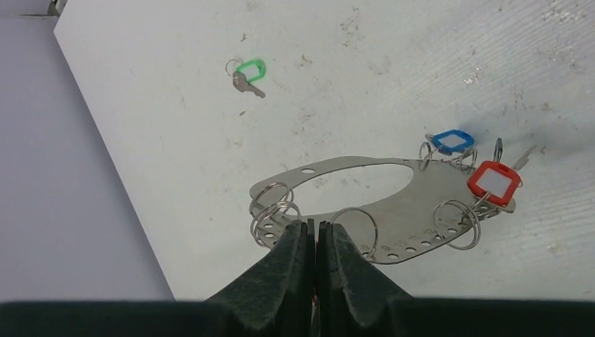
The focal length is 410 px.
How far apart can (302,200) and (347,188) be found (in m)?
0.07

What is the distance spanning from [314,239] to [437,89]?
28.0 cm

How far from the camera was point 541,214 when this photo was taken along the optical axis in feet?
1.07

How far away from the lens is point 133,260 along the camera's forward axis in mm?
796

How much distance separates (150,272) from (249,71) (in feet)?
1.60

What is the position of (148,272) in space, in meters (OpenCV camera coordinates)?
(-0.284, 0.200, 0.804)

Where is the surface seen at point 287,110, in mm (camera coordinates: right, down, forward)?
(-10, -67, 482)

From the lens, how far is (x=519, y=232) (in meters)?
0.34

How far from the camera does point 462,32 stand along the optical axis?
1.089ft

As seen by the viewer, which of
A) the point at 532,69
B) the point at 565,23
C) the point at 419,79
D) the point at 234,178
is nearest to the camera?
the point at 565,23

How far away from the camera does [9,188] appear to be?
70.6cm

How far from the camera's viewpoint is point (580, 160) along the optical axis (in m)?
0.30

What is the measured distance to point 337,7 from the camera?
1.323ft

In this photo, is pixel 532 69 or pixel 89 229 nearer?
pixel 532 69

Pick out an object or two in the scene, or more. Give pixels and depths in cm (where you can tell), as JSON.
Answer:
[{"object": "keyring", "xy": [408, 223]}, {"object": "blue-tagged key", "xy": [451, 142], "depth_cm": 36.0}]

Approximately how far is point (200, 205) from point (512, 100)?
47.7cm

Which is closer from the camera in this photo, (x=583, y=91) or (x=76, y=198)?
(x=583, y=91)

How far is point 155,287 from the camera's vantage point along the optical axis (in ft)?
2.63
